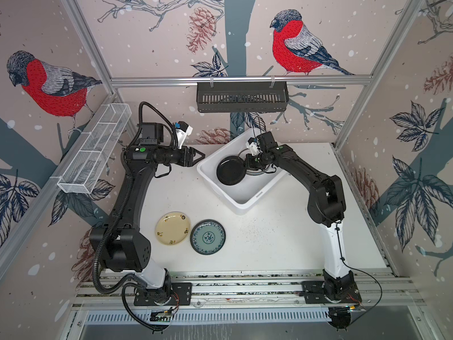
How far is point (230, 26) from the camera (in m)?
0.815
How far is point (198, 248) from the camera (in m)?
0.853
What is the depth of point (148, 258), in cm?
50.0
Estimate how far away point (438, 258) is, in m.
0.658
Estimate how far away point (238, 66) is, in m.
0.936
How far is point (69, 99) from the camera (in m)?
0.742
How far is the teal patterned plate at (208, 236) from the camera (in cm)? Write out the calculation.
True size ≈ 14.6 cm
Edge pixels: (195, 249), (220, 224)
Apparent size = √((220 - 195)² + (249 - 224)²) = 35 px
Focal length ≈ 210 px
Depth = focal length × true size / apparent size = 210 × 14.6 / 35 = 87.6 cm
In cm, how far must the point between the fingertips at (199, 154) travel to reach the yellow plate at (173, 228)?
37.0
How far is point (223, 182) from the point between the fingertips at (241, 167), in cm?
11.4
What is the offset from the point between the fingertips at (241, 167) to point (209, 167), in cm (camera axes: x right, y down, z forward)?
-15.3, 0.4, 1.5
